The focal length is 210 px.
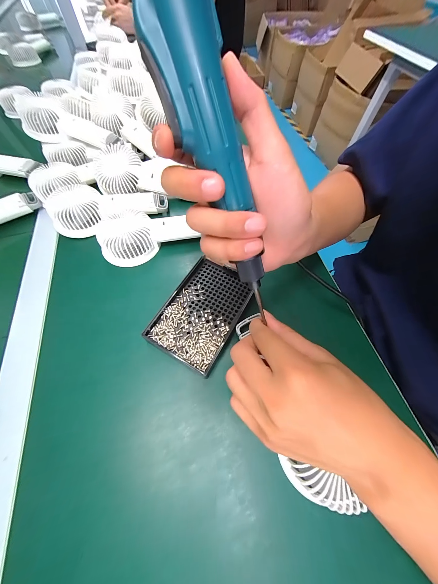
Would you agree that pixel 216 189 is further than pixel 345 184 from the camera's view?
No

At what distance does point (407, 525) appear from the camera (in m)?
0.126

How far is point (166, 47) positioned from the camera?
107mm

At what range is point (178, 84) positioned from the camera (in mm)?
113

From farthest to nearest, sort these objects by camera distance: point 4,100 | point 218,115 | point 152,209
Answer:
point 4,100 → point 152,209 → point 218,115

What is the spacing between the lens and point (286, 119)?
188.9 cm

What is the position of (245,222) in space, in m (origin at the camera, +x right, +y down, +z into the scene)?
(0.017, -0.045, 0.133)

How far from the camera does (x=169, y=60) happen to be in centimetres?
10.9

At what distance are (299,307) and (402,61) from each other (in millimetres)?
1268

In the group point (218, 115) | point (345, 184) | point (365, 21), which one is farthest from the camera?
point (365, 21)

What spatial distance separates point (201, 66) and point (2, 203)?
41.8 centimetres

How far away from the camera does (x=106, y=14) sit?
754 millimetres

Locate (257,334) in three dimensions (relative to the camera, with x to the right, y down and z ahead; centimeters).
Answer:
(3.2, 3.5, 17.0)

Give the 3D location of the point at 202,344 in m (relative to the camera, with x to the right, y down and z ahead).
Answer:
(-0.019, 0.061, 0.238)

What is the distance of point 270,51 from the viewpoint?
191.7 centimetres

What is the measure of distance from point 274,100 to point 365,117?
4.933 feet

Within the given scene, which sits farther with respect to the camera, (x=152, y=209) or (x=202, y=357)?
(x=152, y=209)

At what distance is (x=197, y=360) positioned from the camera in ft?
0.754

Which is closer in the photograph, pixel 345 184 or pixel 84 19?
pixel 345 184

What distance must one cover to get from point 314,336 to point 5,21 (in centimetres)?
194.5

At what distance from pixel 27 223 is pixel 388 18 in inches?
90.59

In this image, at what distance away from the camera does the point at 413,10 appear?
1.240 metres

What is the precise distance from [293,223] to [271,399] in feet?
0.408
